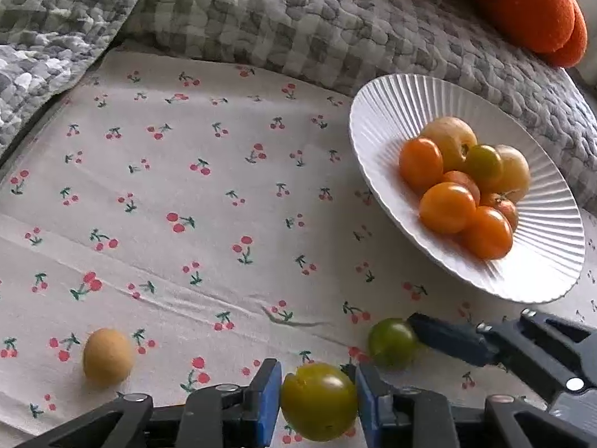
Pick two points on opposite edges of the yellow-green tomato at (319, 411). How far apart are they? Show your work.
True size ≈ 2.8 cm
Edge pixels: (319, 362), (319, 442)
Apparent size = 442 − 362 = 80 px
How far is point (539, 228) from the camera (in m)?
0.305
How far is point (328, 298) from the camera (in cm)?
24.4
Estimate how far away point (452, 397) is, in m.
0.238
